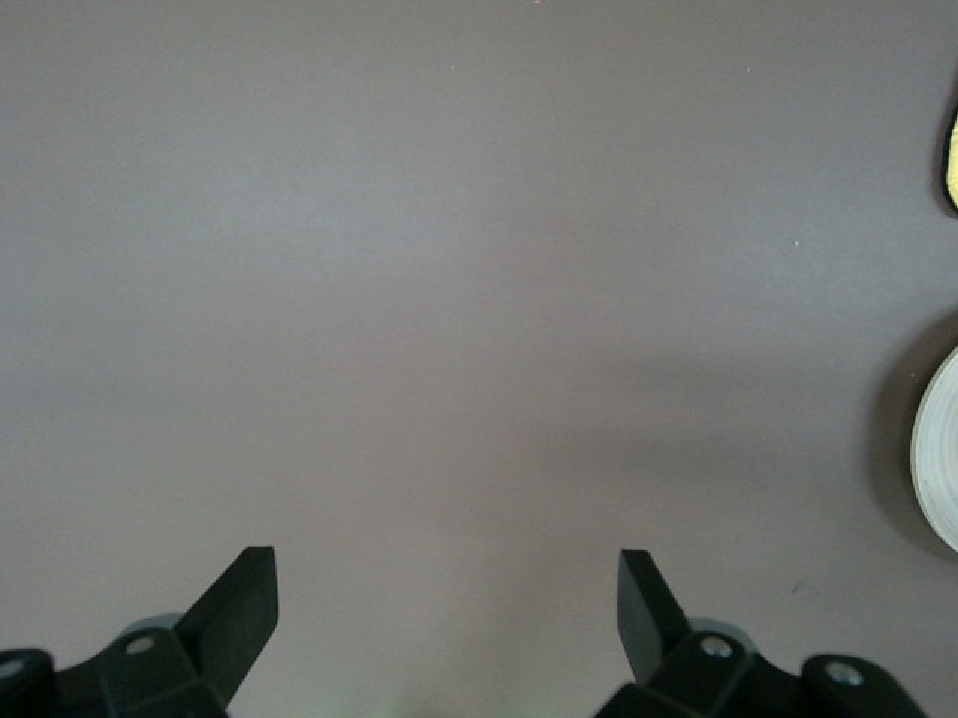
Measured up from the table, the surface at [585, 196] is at 0 centimetres.
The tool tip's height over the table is 47 centimetres.
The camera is 62 centimetres above the table.
